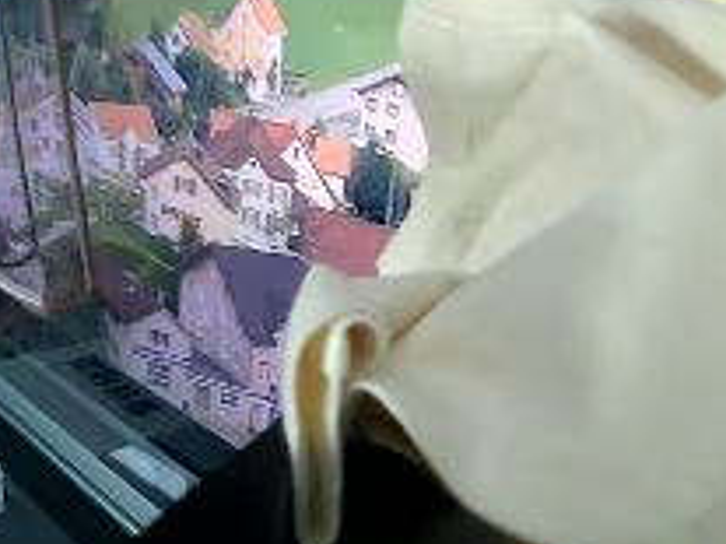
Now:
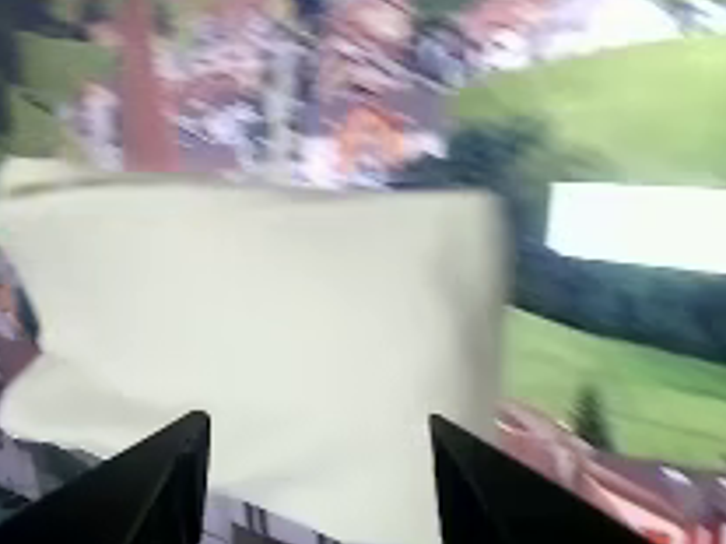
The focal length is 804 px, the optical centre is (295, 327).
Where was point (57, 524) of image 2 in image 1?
on the gripper
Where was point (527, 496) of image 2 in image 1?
on the gripper
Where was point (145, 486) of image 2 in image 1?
on the gripper
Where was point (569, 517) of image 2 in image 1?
on the gripper
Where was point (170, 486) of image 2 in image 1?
on the gripper
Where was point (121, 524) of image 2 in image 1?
on the gripper
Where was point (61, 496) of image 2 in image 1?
on the gripper
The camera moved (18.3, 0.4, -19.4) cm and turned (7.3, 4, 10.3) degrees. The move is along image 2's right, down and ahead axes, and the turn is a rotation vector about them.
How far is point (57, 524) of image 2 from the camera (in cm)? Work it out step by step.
Same point in image 1: it moves with the camera, so can't triangulate
Depth: about 11.1 cm
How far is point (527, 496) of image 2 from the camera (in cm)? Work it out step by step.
Same point in image 1: it moves with the camera, so can't triangulate
Depth: about 12.2 cm
